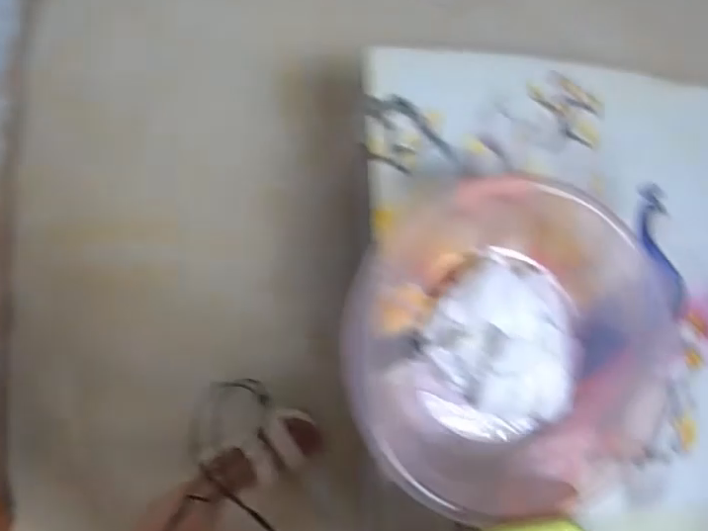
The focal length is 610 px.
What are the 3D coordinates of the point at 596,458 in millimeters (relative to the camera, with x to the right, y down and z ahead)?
(309, 220, 686)

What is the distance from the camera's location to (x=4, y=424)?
1.041 meters

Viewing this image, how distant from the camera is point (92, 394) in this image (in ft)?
3.492

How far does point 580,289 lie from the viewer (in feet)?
2.315

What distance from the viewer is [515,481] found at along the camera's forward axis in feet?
2.017

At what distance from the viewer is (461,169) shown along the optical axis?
2.350ft

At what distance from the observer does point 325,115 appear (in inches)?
42.72

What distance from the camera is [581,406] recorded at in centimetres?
69.0

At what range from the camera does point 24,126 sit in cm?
106.3

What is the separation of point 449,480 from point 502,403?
109 mm

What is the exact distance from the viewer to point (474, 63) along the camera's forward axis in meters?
0.721

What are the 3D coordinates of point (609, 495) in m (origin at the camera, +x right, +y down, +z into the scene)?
(0.335, 0.269, 0.684)

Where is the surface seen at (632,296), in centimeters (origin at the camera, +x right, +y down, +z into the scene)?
(35.2, 2.5, 71.0)
